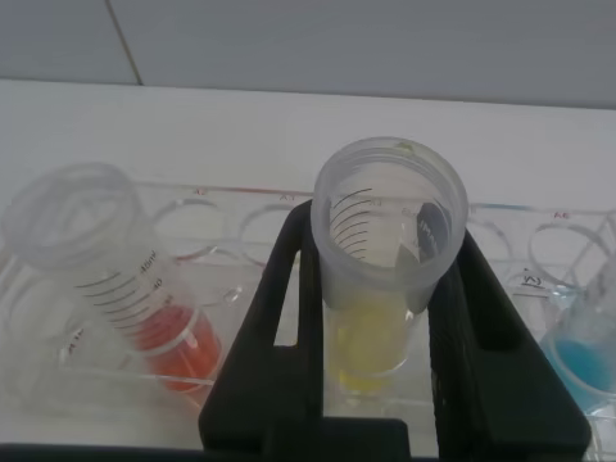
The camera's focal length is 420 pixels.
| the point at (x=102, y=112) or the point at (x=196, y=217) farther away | the point at (x=102, y=112) |
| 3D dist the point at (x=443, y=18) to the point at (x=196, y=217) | 21.6 centimetres |
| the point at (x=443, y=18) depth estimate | 28.3 centimetres |
